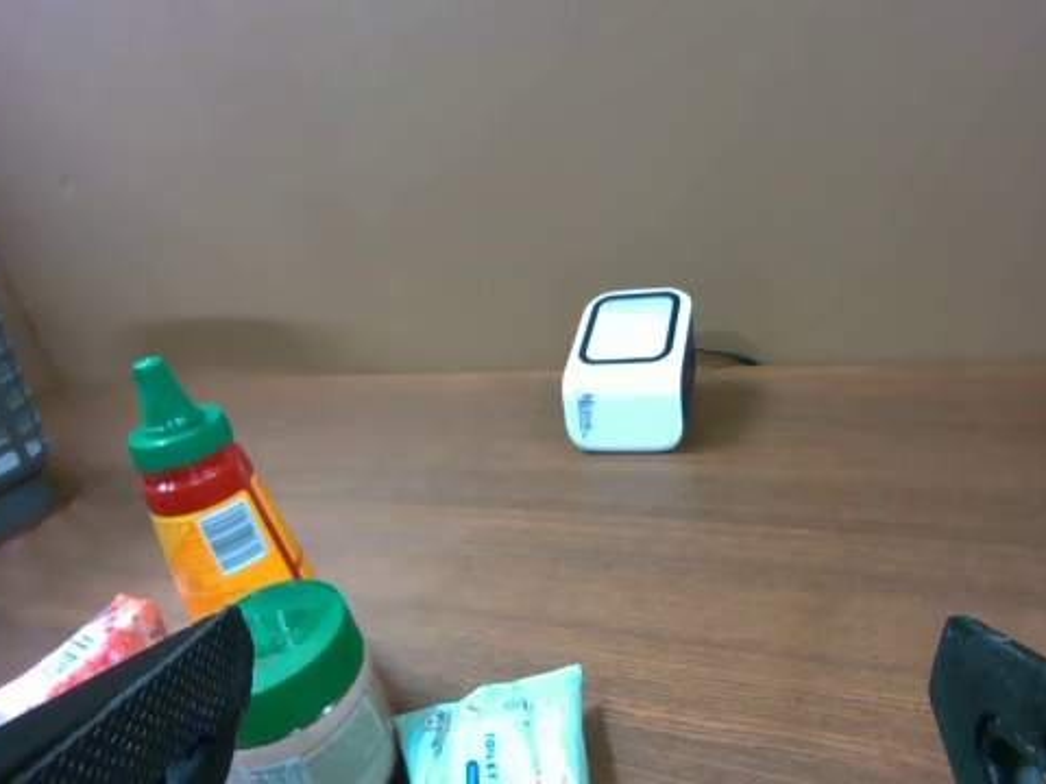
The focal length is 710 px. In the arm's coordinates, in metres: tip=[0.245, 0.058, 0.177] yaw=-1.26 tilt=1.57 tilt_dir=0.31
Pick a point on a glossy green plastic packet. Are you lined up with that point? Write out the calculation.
Glossy green plastic packet: at (504, 737)
Going straight down, the gripper lands: below the picture
Offset right in the picture ≈ -0.059 m
Offset up in the picture ≈ 0.119 m
Picture right, in the arm's axes = (cos(yaw), sin(yaw)) = (cos(-1.26), sin(-1.26)) = (0.306, -0.952)
Picture up, in the arm's axes = (-sin(yaw), cos(yaw)) = (0.952, 0.306)
Move = offset right × picture right + offset up × picture up = -0.059 × (0.306, -0.952) + 0.119 × (0.952, 0.306) = (0.095, 0.093) m
New position = tip + move = (0.245, 0.058) + (0.095, 0.093) = (0.340, 0.151) m
Length of the move = √(0.095² + 0.093²) = 0.133 m
Lined up (within 0.02 m)? 0.133 ≥ 0.02, so no
